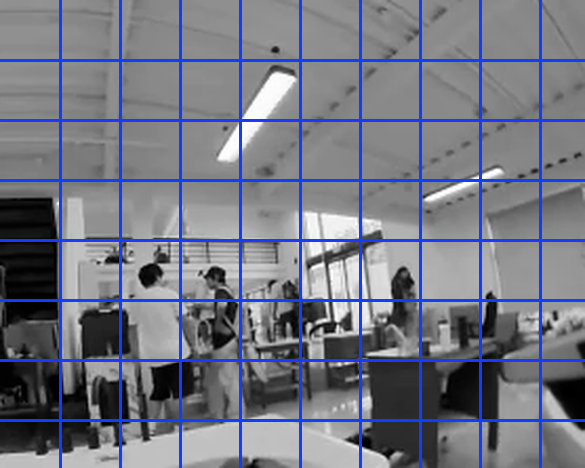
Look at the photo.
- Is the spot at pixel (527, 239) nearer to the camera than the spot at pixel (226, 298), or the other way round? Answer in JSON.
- {"result": "spot at pixel (226, 298)"}
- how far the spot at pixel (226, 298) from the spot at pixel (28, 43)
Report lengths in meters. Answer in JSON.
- {"result_m": 2.49}
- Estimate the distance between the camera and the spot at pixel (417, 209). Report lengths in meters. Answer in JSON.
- {"result_m": 5.49}
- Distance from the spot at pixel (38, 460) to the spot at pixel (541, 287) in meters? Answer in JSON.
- {"result_m": 5.84}
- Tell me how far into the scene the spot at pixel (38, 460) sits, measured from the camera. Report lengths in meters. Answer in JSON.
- {"result_m": 0.69}
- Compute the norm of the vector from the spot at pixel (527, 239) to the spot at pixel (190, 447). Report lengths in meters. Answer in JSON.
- {"result_m": 5.38}
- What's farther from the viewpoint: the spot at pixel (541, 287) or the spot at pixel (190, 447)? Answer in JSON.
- {"result": "spot at pixel (541, 287)"}
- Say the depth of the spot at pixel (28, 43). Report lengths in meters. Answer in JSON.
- {"result_m": 1.54}
